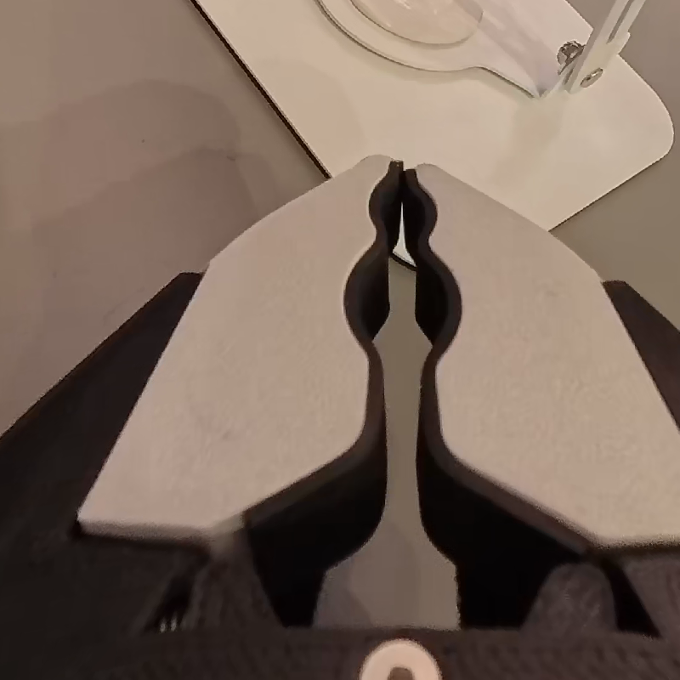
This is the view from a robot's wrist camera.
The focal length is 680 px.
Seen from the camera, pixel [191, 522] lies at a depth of 2.8 inches.
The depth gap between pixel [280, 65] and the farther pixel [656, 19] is 3.3 inches.
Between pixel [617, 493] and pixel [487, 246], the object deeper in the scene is pixel [487, 246].
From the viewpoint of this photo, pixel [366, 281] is 3.9 inches away.
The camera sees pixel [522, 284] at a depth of 3.7 inches.
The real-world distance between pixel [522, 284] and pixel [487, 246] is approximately 0.4 inches.
